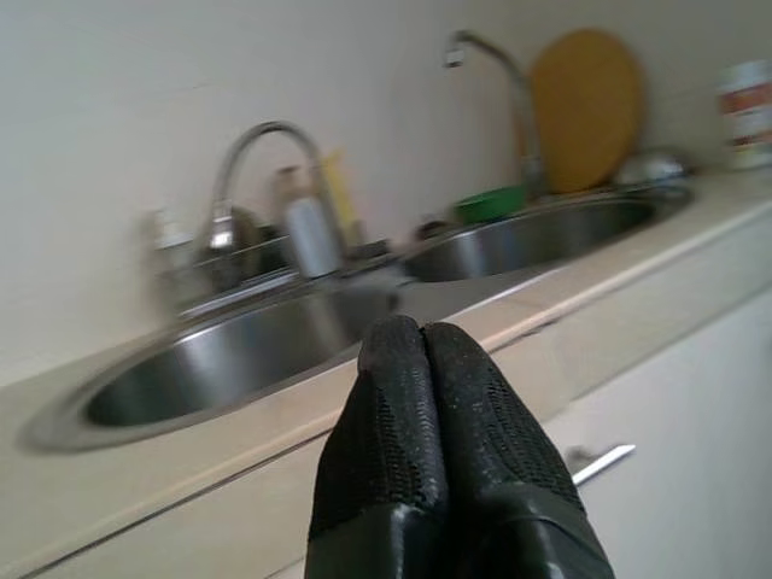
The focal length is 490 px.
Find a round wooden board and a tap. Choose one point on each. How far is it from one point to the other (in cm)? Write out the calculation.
Round wooden board: at (585, 77), depth ≈ 87.4 cm
Tap: at (532, 165), depth ≈ 94.2 cm
Difference in the image plane ≈ 16.0 cm
Depth difference = 94.2 - 87.4 = 6.8 cm
Distance = √(difference in the image plane² + depth difference²) = √(16.0² + 6.8²) = 17.4 cm
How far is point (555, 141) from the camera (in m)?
0.925
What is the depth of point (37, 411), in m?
0.526
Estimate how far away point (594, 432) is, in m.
0.411
